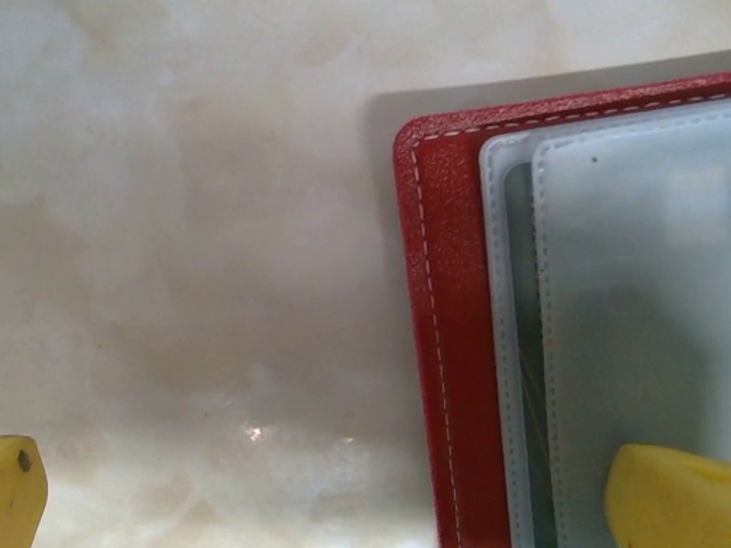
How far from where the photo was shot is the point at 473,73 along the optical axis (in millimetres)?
92

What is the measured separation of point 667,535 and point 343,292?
0.060 metres

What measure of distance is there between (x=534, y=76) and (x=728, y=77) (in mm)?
28

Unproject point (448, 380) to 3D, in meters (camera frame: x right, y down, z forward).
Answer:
(0.014, 0.018, 0.101)

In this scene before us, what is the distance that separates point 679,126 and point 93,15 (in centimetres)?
9.3

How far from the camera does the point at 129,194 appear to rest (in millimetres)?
98

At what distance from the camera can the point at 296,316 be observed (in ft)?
0.333

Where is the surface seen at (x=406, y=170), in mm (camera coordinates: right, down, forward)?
(7, -17, 94)

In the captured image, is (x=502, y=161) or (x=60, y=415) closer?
(x=502, y=161)

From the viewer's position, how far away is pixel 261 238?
0.099 meters

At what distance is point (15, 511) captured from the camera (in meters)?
0.084

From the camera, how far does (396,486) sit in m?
0.108

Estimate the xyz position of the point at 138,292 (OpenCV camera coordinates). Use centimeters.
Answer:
(-4.2, 0.3, 10.2)

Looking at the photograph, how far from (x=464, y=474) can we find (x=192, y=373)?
53 mm

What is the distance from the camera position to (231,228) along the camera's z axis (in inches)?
3.88

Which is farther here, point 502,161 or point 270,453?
point 270,453

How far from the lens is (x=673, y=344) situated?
91mm

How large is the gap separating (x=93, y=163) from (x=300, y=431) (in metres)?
0.061

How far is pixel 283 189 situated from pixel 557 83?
0.047 m

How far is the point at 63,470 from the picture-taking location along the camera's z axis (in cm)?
11.0
